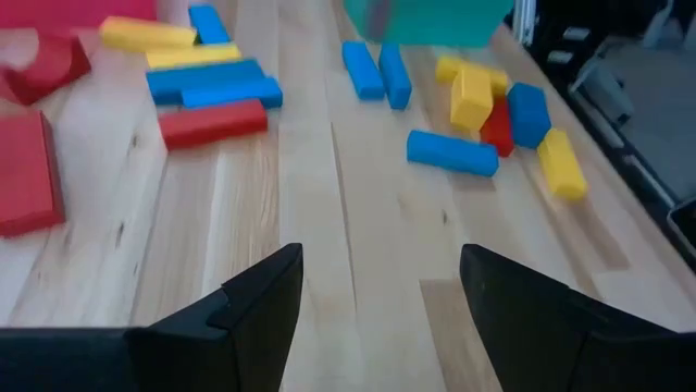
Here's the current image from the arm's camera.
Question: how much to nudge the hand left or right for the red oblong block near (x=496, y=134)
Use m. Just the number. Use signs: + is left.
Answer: -0.118

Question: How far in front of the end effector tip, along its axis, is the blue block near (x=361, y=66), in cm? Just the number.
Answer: 26.4

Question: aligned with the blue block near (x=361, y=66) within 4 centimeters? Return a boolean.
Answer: False

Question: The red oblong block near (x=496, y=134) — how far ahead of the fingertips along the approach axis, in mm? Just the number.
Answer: 217

